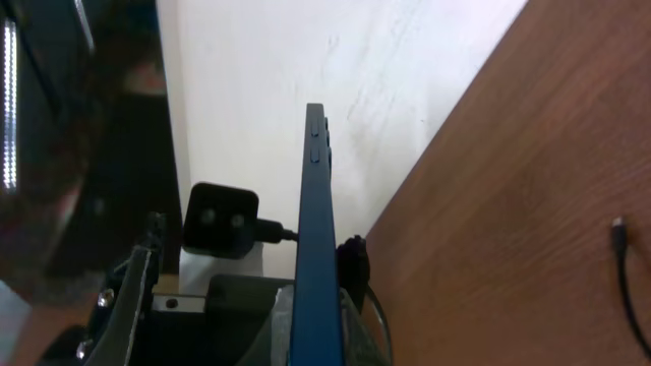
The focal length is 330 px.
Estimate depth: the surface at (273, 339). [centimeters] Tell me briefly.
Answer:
Around 6.3 centimetres.
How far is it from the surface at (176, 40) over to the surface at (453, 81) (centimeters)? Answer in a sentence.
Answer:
That's roughly 34.4 centimetres.
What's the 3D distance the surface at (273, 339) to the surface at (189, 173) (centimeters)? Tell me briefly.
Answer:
Close to 49.8 centimetres.
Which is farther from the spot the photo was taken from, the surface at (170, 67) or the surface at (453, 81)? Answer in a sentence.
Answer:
I'd go with the surface at (453, 81).
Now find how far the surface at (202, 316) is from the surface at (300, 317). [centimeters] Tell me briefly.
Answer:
Best guess: 12.6 centimetres.
